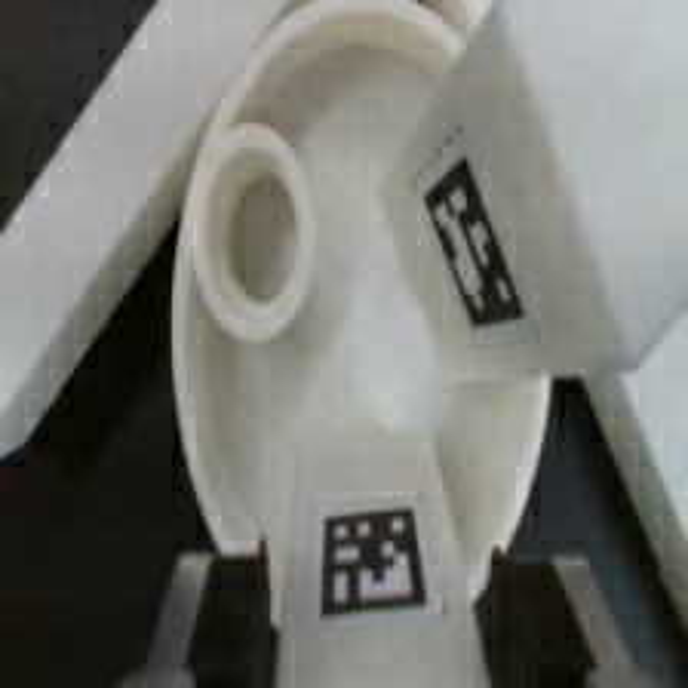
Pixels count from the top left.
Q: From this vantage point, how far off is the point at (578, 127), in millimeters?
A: Approximately 68 mm.
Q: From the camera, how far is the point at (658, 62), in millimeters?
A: Approximately 67 mm.
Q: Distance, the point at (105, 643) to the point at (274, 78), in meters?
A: Approximately 0.119 m.
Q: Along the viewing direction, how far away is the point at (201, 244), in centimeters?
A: Approximately 12.9 cm.
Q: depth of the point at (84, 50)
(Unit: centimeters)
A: Approximately 15.5 cm.
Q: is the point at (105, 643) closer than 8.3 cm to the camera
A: No.
